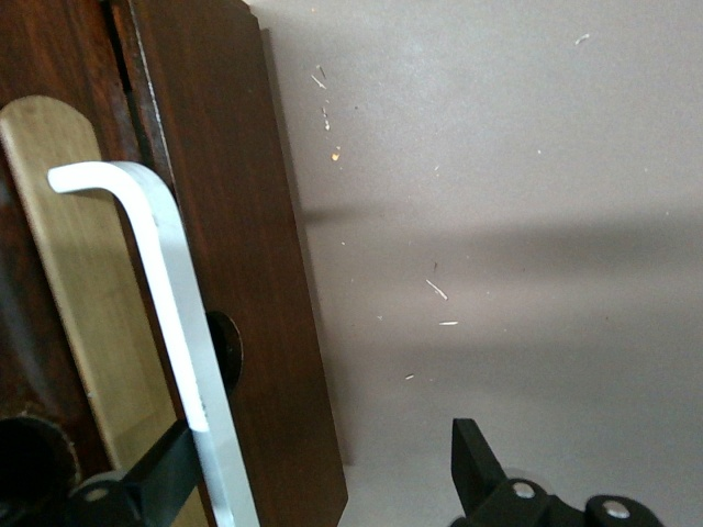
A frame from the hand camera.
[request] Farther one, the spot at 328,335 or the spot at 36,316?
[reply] the spot at 328,335
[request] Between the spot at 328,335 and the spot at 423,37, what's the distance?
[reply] 18.9 centimeters
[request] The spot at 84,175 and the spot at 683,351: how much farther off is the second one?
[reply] 11.0 centimeters
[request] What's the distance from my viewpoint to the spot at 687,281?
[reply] 22.1 centimeters
